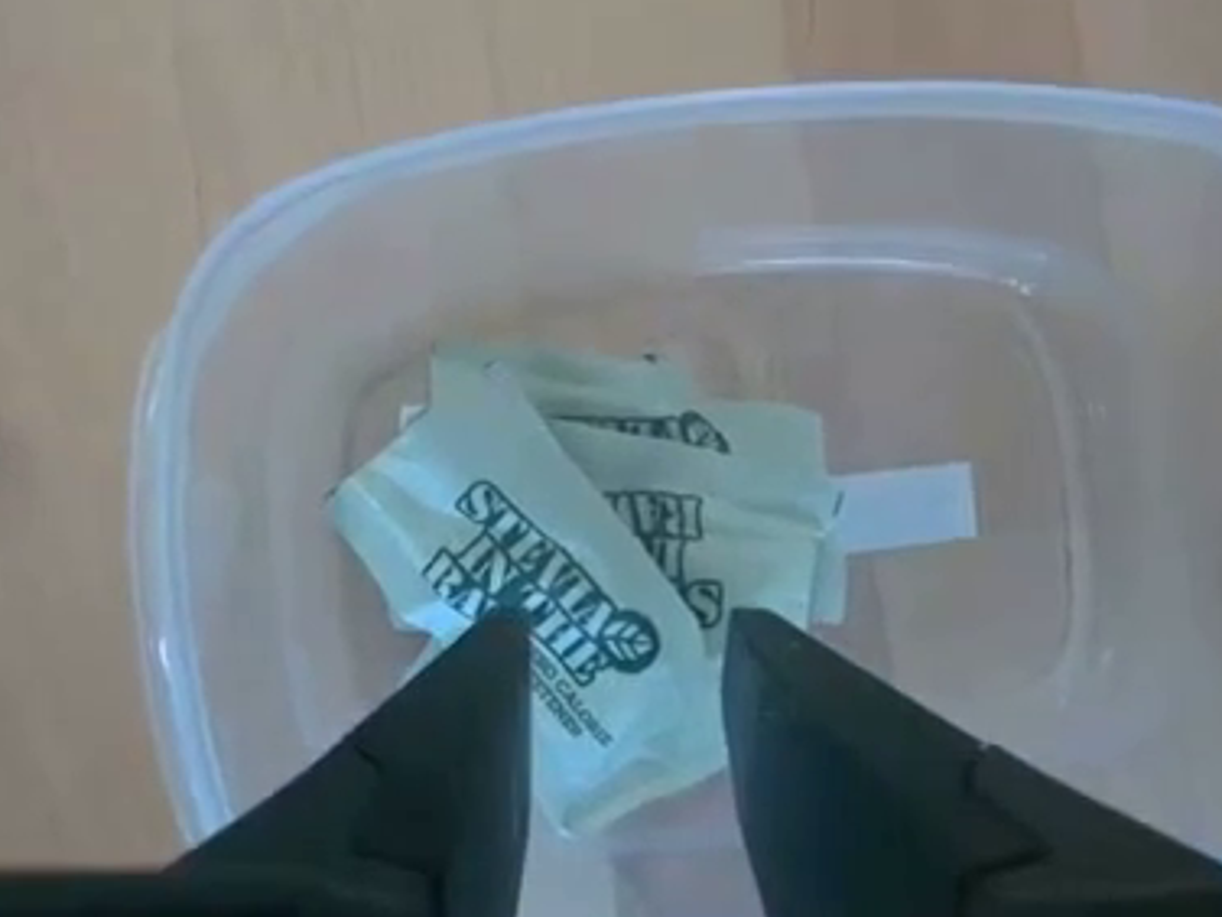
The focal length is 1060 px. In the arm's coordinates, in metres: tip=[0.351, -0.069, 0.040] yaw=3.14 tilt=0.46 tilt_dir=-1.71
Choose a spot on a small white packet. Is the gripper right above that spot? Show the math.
Small white packet: at (482, 531)
Where the gripper would land: (602, 657)
Offset right in the picture ≈ -0.016 m
Offset up in the picture ≈ 0.016 m
Picture right, in the arm's axes = (cos(yaw), sin(yaw)) = (cos(3.14), sin(3.14)) = (-1.000, 0.002)
Picture up, in the arm's axes = (-sin(yaw), cos(yaw)) = (-0.002, -1.000)
Move = offset right × picture right + offset up × picture up = -0.016 × (-1.000, 0.002) + 0.016 × (-0.002, -1.000) = (0.016, -0.016) m
Goal = tip + move = (0.351, -0.069) + (0.016, -0.016) = (0.367, -0.085) m
Length of the move = √(0.016² + (-0.016)²) = 0.023 m
Lined up (within 0.02 m)? 0.023 ≥ 0.02, so no
